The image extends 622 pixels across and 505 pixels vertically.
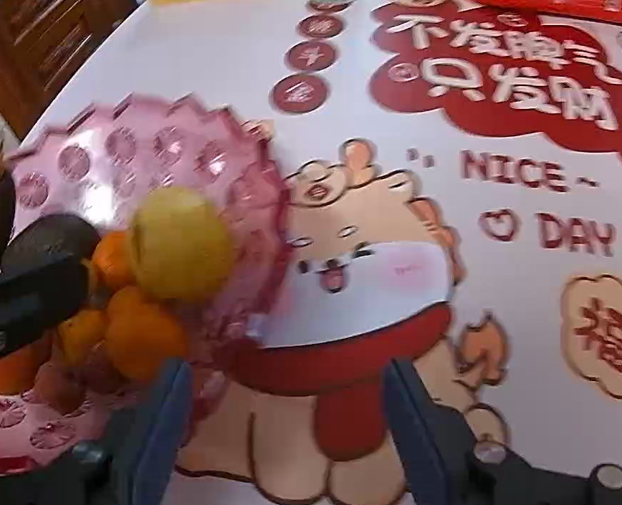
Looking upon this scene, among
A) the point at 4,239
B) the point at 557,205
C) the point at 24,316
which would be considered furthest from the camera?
the point at 557,205

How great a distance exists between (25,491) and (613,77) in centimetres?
58.9

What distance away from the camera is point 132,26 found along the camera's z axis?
1.732ft

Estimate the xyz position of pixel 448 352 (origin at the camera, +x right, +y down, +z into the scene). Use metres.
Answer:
(0.085, 0.061, 0.254)

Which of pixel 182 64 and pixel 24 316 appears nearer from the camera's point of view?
pixel 24 316

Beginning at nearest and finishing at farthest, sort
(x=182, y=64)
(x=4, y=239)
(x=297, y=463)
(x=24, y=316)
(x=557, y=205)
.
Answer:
(x=24, y=316) → (x=297, y=463) → (x=4, y=239) → (x=557, y=205) → (x=182, y=64)

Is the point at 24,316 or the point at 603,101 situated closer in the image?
the point at 24,316

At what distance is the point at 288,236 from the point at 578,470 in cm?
22.3

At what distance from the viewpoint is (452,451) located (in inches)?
3.26

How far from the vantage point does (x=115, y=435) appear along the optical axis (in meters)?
0.083

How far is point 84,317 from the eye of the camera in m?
0.244

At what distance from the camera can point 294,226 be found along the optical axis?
0.313 m

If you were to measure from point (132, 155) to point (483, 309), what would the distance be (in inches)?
11.00

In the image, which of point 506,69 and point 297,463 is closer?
point 297,463

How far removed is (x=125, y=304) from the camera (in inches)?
9.57

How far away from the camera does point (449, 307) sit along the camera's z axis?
270mm

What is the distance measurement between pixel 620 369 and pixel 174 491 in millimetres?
294

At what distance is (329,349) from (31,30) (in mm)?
1428

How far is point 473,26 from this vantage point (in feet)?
1.489

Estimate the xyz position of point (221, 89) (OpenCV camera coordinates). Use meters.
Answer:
(-0.089, -0.163, 0.412)

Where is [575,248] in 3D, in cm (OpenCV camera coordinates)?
(19.8, -0.3, 28.4)

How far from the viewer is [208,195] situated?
0.294 meters
